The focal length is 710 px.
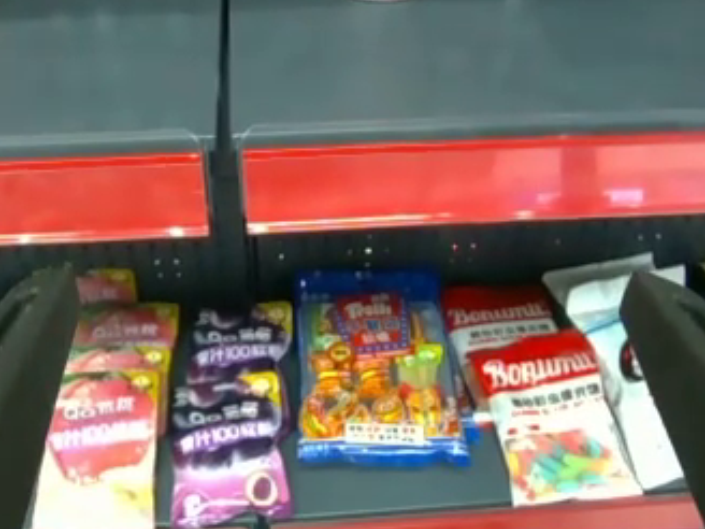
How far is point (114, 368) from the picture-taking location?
0.645 meters

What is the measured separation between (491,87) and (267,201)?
0.125 meters

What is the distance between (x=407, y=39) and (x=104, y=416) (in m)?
0.423

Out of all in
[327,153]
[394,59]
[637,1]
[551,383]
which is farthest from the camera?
[551,383]

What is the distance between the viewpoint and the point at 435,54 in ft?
1.248

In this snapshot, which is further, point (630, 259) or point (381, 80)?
point (630, 259)

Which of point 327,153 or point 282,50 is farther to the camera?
point 282,50

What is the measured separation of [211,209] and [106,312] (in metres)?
0.440

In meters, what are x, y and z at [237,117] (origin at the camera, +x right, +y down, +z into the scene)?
(-0.054, -0.068, 0.330)

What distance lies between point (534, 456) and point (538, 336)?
0.408 ft

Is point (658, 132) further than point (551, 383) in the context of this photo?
No

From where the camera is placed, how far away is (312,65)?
1.205 ft

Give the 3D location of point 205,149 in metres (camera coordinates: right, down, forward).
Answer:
(-0.067, -0.051, 0.317)

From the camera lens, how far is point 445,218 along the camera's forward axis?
338 mm

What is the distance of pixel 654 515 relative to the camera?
0.627 m

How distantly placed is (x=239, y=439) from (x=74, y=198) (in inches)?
14.15

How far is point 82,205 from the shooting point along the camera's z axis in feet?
1.031

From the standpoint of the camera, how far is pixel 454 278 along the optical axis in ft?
2.590

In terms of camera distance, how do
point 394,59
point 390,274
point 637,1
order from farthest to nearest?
point 390,274
point 637,1
point 394,59

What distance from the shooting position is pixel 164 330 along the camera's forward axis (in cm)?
70.2

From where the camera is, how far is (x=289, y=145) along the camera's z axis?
1.048 feet

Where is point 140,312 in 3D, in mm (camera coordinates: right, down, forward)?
(-222, 52, 720)

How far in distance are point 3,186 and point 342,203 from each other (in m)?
0.154
